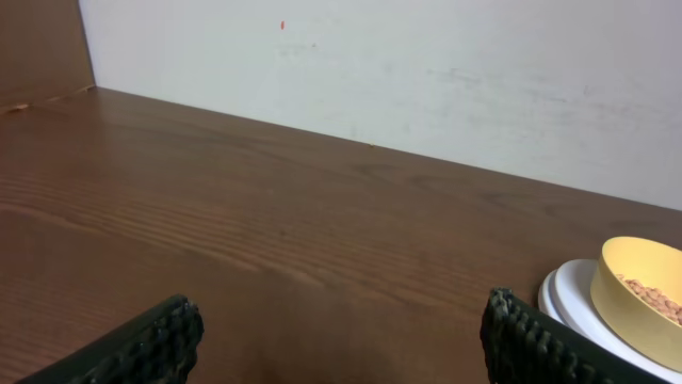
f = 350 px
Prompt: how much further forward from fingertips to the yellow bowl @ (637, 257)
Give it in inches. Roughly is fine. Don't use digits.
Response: Eight inches

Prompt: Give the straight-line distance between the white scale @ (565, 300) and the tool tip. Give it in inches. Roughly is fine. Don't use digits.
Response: Twelve inches

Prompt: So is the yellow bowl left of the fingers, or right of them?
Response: Right

